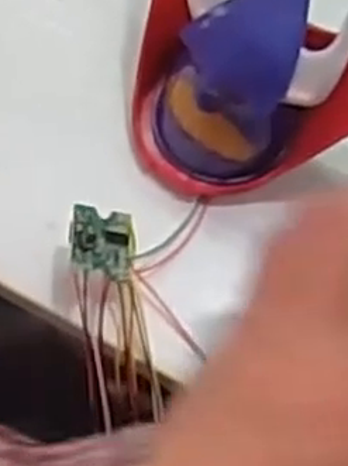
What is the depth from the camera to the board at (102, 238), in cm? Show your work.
Opposite edges: (112, 212), (112, 280)
Actual span parallel to the image plane ≈ 2.4 cm
Span in the image = 280 - 212 = 68 px
Focal length ≈ 970 px
Distance = focal length * actual span / span in the image = 970 * 2.4 / 68 = 34.2 cm
